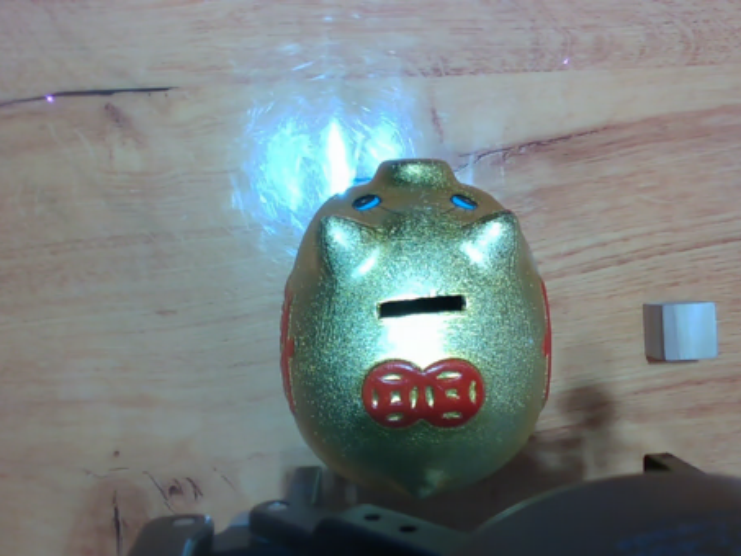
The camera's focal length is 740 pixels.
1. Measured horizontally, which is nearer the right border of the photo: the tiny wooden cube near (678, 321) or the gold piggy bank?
the tiny wooden cube
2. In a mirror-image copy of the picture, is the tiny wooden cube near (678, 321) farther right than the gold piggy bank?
no
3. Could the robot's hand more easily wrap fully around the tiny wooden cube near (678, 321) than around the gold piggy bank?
yes
